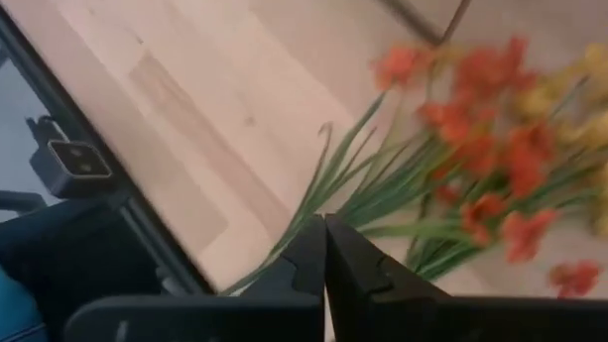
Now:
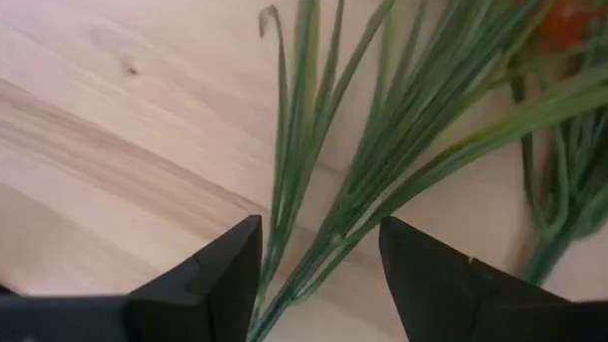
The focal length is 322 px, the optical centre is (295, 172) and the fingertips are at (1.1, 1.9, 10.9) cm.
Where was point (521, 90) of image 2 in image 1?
[424, 211]
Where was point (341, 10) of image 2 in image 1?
[359, 145]
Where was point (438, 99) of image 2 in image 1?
[381, 204]
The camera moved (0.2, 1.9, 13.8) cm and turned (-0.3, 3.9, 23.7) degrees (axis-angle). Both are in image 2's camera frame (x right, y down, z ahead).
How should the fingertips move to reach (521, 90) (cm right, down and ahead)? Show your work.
Match in image 1: (424, 211)
Lens distortion: small
Corrected for the turn = (424, 211) rotated by (0.3, -3.9, -23.7) degrees = (404, 159)
Shift in x = 404 - 521 = -117 px
Pixels from centre = 404 - 295 = 109 px
Depth = (focal length × move right - pixels from centre × move ahead) / shift = (322 × 0.2 - 109 × 13.8) / (-117) = (64.4 - 1504.2) / (-117) = -1439.8 / (-117) = 12.3 cm
Right of the camera ≈ 8.8 cm
Down from the camera ≈ -3.2 cm
Offset = (right, down, depth) - fingertips = (8.8, -3.2, 12.3) - (1.1, 1.9, 10.9) = (7.7, -5.1, 1.4) cm
Would closing now pinch that exact spot? no
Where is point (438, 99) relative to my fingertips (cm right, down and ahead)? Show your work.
Match in image 1: (381, 204)
Lens distortion: small
Corrected for the turn = (381, 204) rotated by (0.3, -3.9, -23.7) degrees = (364, 170)
Shift in x = 364 - 438 = -74 px
Pixels from centre = 364 - 295 = 69 px
Depth = (focal length × move right - pixels from centre × move ahead) / shift = (322 × 0.2 - 69 × 13.8) / (-74) = (64.4 - 952.2) / (-74) = -887.8 / (-74) = 12.0 cm
Right of the camera = (x - centre x) × depth / focal length = (438 - 295) × 12.0 / 322 = 5.3 cm
Down from the camera = (y - centre y) × depth / focal length = (99 - 172) × 12.0 / 322 = -2.7 cm
Offset = (right, down, depth) - fingertips = (5.3, -2.7, 12.0) - (1.1, 1.9, 10.9) = (4.2, -4.6, 1.1) cm
Would closing now pinch that exact spot? no
